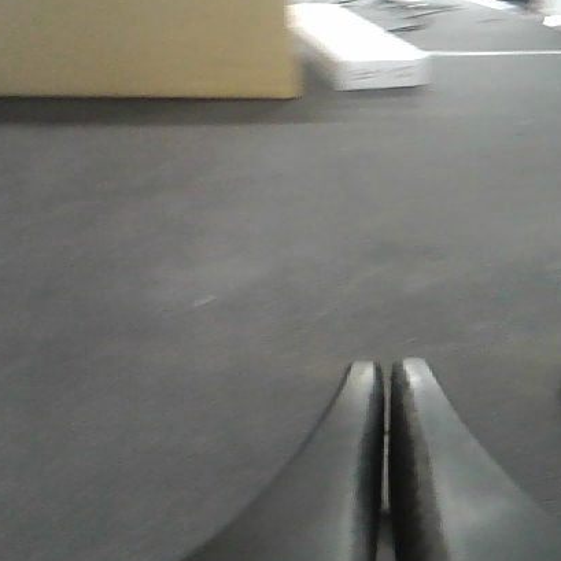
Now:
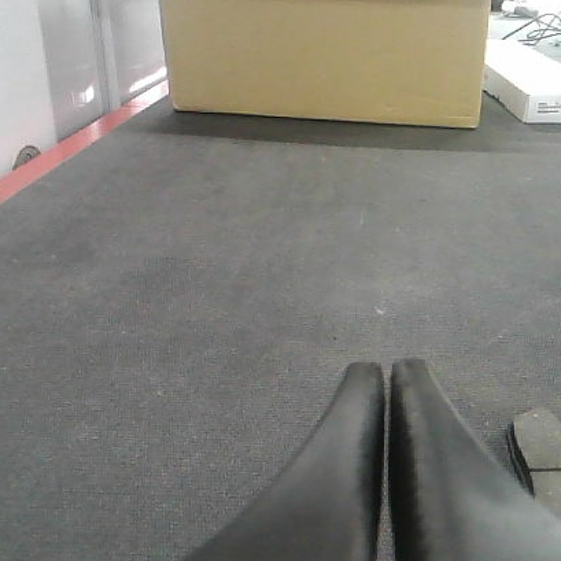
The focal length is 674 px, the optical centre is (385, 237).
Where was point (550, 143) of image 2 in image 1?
[369, 109]
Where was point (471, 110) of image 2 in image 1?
[286, 80]
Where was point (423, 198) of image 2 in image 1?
[244, 175]
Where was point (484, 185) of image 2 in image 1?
[307, 157]
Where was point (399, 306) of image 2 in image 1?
[226, 293]
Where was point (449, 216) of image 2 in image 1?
[272, 192]
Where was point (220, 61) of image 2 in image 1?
[1, 37]
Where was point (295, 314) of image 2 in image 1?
[113, 315]
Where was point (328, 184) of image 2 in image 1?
[141, 168]
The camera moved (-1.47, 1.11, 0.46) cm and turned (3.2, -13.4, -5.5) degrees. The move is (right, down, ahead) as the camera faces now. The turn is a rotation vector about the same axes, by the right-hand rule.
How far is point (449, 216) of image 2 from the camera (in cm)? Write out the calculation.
Match in image 1: (272, 192)
Lens distortion: small
Corrected for the turn = (272, 192) rotated by (-3.2, 13.4, 5.5) degrees = (434, 227)
Disparity in x = 434 − 449 = -15 px
Pixels from centre = 434 − 385 = 49 px
Depth = (focal length × move right − pixels from centre × move ahead) / disparity = (674 × (-1.47) − 49 × 0.46) / (-15) = (-990.78 − 22.54) / (-15) = -1013.32 / (-15) = 67.6 cm
